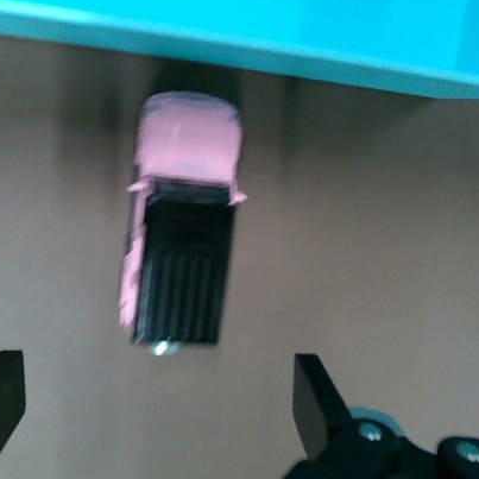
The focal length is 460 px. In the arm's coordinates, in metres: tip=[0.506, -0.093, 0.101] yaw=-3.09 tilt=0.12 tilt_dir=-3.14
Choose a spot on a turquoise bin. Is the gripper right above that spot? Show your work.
Turquoise bin: pixel (432, 2)
Going straight down, the gripper lands at: (153, 298)
Offset right in the picture ≈ 0.181 m
Offset up in the picture ≈ 0.162 m
Picture right, in the arm's axes = (cos(yaw), sin(yaw)) = (cos(-3.09), sin(-3.09)) = (-0.999, -0.052)
Picture up, in the arm's axes = (-sin(yaw), cos(yaw)) = (0.052, -0.999)
Move = offset right × picture right + offset up × picture up = 0.181 × (-0.999, -0.052) + 0.162 × (0.052, -0.999) = (-0.172, -0.171) m
New position = tip + move = (0.506, -0.093) + (-0.172, -0.171) = (0.334, -0.264) m
Length of the move = √((-0.172)² + (-0.171)²) = 0.243 m
Lined up (within 0.02 m)? 0.243 ≥ 0.02, so no
